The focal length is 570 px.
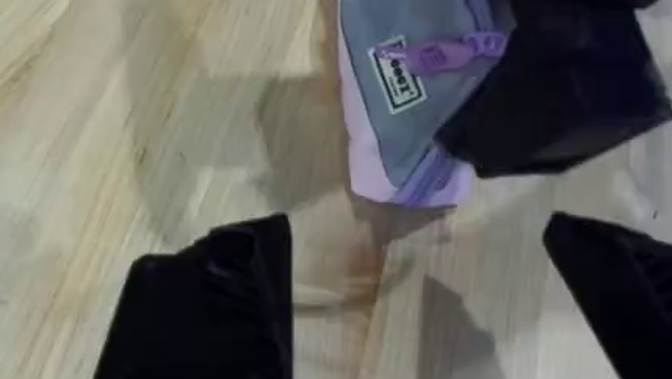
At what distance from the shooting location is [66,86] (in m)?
0.316

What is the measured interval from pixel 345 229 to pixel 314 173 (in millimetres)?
38

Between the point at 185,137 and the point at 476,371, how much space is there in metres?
0.202

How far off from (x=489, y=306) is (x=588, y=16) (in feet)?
0.602

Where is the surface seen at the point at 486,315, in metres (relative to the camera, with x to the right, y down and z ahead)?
(0.081, 0.068, 0.316)

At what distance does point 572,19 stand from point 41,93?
0.273 m

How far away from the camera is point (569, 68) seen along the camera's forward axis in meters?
0.169

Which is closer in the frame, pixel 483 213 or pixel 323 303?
pixel 323 303

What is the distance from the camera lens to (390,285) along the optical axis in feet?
1.021

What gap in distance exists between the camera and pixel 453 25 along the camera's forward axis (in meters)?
0.281

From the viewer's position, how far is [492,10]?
0.879 ft

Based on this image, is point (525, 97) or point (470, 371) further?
point (470, 371)

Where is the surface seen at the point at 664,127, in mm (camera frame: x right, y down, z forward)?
(216, -41, 396)

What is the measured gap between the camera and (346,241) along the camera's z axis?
1.036 feet

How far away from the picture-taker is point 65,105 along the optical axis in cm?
31.2

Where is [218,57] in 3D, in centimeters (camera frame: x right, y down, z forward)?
(-7.2, -8.1, 34.5)

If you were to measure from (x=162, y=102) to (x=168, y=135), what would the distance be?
0.022m

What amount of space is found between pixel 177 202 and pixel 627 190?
27.4cm

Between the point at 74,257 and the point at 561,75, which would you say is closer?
the point at 561,75

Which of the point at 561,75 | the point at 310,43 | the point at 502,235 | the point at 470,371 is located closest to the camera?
the point at 561,75

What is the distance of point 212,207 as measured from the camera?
0.307m

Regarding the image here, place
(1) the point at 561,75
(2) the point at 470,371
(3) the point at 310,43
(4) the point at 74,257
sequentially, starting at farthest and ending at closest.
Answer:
(3) the point at 310,43
(2) the point at 470,371
(4) the point at 74,257
(1) the point at 561,75

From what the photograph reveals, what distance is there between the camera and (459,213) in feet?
1.108
